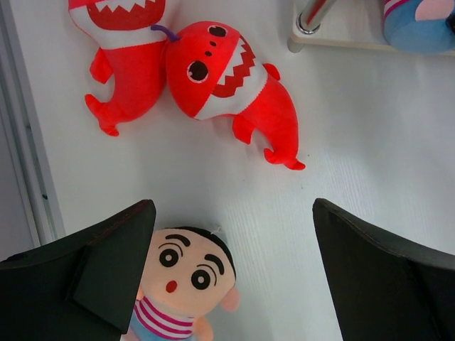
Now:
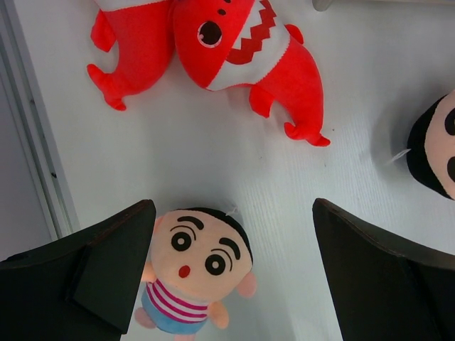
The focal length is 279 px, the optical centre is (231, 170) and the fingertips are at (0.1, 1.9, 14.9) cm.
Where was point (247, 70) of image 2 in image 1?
[230, 102]
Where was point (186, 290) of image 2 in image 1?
[173, 305]
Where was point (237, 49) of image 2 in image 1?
[221, 84]
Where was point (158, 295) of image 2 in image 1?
[145, 312]
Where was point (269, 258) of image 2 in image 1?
[252, 276]
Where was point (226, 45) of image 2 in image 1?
[212, 81]
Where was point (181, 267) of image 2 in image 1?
[168, 282]
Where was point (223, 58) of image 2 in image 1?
[209, 92]
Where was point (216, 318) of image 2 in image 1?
[201, 334]
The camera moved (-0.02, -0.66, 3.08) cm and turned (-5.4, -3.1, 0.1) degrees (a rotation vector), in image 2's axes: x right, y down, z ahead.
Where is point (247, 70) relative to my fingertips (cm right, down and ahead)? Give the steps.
Match in image 1: (230, 102)
Lens distortion: small
With the camera's turn undone = (230, 102) rotated by (5.4, 3.1, -0.1) degrees = (245, 73)
Disparity in y = 73 - 70 = 3 px, too small to triangulate
Depth: about 29.0 cm
Right of the camera = (x - centre x) * depth / focal length = (247 - 231) * 29.0 / 279 = 1.7 cm
Down from the camera = (y - centre y) * depth / focal length = (70 - 170) * 29.0 / 279 = -10.4 cm
From the fingertips = (right, down, depth) - fingertips = (1.7, -10.4, 29.0) - (0.1, 1.9, 14.9) = (1.6, -12.3, 14.1) cm
Between the fingers? no
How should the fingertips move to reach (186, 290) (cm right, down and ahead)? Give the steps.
Match in image 1: (173, 305)
Lens distortion: small
With the camera's turn undone = (173, 305) rotated by (5.4, 3.1, -0.1) degrees = (191, 273)
Disparity in y = 273 - 290 = -17 px
Pixels from centre = 273 - 170 = 103 px
Depth = (focal length * move down - pixels from centre * move ahead) / disparity = (279 * (-0.66) - 103 * 3.08) / (-17) = (-184.14 - 317.24) / (-17) = -501.38 / (-17) = 29.5 cm
Right of the camera = (x - centre x) * depth / focal length = (186 - 231) * 29.5 / 279 = -4.8 cm
Down from the camera = (y - centre y) * depth / focal length = (290 - 170) * 29.5 / 279 = 12.7 cm
From the fingertips = (right, down, depth) - fingertips = (-4.8, 12.7, 29.5) - (0.1, 1.9, 14.9) = (-4.9, 10.8, 14.6) cm
Between the fingers? no
